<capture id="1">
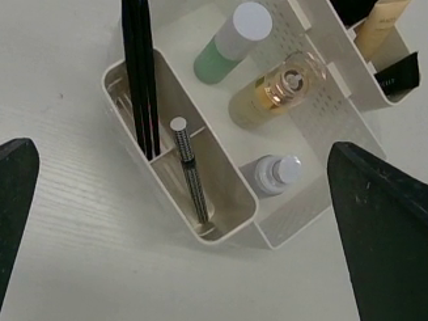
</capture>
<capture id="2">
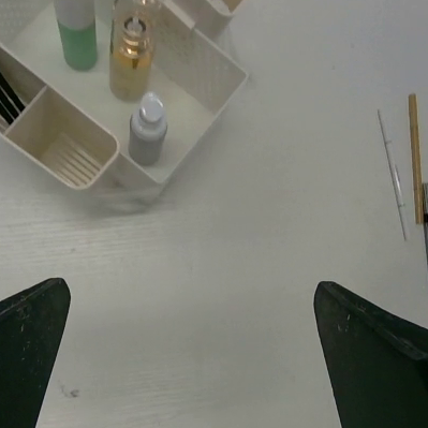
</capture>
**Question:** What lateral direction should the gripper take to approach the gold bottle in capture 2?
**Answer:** left

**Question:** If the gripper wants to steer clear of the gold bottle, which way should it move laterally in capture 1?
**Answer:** left

